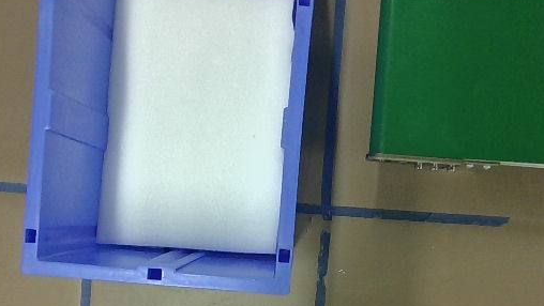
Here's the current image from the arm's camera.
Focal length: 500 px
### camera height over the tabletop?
0.506m.

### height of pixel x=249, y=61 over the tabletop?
0.030m.

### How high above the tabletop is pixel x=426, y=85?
0.070m.

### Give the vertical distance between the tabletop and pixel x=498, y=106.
0.070m.

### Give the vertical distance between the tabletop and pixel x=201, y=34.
0.030m.

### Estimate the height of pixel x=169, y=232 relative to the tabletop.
0.035m.

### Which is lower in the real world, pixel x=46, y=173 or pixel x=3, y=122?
Pixel x=3, y=122.

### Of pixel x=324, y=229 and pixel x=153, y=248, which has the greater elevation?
Pixel x=153, y=248.

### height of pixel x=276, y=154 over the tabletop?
0.032m.

